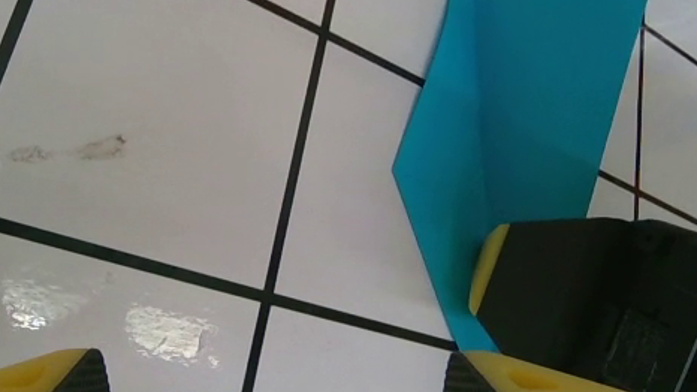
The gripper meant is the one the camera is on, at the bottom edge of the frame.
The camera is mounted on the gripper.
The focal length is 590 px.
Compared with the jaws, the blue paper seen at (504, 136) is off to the right.
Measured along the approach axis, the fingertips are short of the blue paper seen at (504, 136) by 6.5 inches.
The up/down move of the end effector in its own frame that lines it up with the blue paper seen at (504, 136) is 1.2 inches down.
